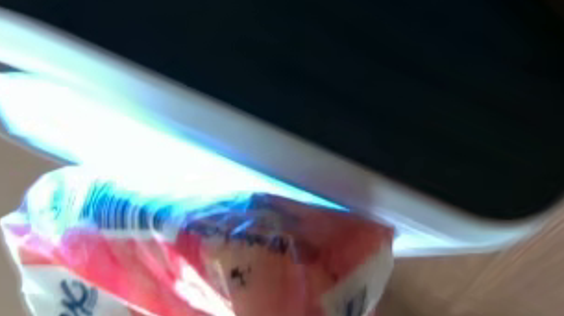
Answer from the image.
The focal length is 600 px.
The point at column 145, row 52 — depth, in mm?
102 millimeters
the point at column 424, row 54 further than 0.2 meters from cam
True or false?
false
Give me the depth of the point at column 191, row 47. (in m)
0.104 meters
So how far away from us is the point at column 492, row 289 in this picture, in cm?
36.7 centimeters
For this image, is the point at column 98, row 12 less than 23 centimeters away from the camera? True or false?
true
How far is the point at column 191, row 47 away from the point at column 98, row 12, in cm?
1.7 centimeters
